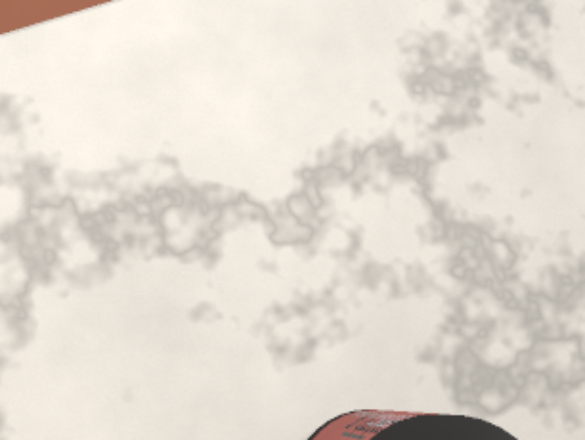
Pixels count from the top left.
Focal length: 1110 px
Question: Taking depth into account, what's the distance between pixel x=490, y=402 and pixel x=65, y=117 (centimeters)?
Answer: 22.5 centimetres.

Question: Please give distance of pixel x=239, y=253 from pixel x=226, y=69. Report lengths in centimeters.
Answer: 8.3 centimetres.

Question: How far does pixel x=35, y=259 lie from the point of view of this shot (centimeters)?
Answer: 47.7 centimetres.

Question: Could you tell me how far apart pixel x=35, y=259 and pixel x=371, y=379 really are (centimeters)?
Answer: 15.3 centimetres.

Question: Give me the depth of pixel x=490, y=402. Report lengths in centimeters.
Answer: 49.1 centimetres.

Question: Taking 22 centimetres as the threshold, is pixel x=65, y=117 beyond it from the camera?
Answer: Yes.

